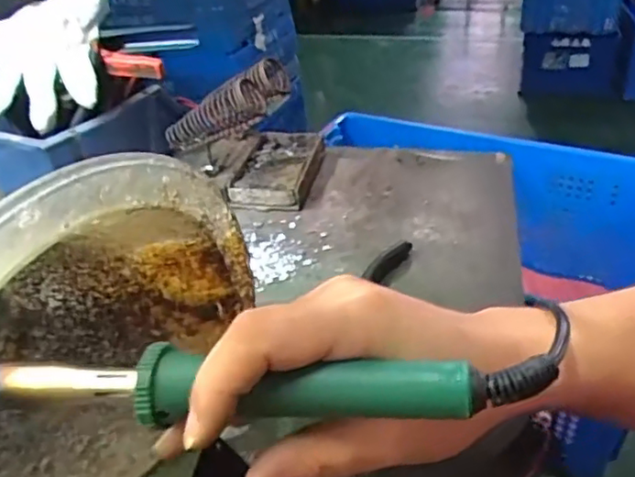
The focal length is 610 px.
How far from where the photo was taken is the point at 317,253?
1.567ft

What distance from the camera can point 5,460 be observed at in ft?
1.01

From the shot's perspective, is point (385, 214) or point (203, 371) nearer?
point (203, 371)

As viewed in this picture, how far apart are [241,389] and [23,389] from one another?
0.333ft

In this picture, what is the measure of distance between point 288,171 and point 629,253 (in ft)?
2.40

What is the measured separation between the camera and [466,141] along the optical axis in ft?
3.54

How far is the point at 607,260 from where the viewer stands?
1033 mm

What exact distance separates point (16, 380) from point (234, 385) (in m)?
0.10

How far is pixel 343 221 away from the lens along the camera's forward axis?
0.52m

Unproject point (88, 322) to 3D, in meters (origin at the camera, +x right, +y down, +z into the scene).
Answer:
(-0.120, 0.044, 0.326)

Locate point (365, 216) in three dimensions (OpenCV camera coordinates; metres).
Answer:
(0.040, -0.018, 0.516)

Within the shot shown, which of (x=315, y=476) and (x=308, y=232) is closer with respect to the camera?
(x=315, y=476)

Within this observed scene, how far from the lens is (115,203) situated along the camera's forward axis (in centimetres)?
22.0

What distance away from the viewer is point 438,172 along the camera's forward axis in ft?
1.86

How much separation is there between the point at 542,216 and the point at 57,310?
88.0cm

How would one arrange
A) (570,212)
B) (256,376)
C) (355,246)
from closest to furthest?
(256,376) < (355,246) < (570,212)

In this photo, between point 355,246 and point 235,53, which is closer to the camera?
point 355,246

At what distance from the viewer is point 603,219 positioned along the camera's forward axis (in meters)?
1.01

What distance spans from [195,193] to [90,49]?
316mm

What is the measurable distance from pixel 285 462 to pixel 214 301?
0.349ft

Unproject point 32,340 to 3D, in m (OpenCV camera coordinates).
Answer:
(-0.151, 0.054, 0.331)

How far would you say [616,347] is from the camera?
29.0cm

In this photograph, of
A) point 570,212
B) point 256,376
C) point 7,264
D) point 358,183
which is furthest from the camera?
point 570,212
